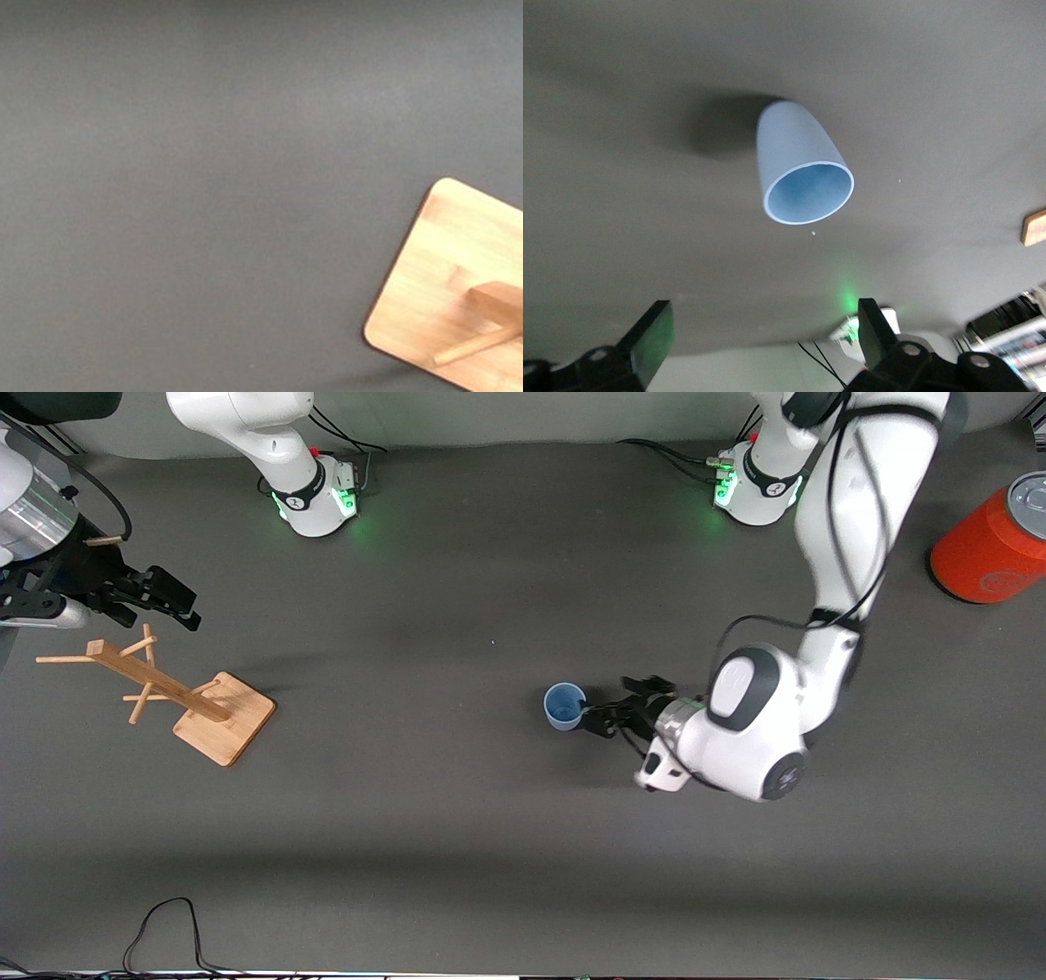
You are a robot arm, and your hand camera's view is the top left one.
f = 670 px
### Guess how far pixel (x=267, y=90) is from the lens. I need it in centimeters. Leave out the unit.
61.3

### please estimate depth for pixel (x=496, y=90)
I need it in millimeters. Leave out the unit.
613

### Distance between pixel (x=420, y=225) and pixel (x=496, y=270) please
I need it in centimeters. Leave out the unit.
7.8

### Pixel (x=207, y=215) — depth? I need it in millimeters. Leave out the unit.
607

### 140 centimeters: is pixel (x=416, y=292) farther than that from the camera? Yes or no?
no

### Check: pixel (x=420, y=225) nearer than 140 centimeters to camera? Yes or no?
yes

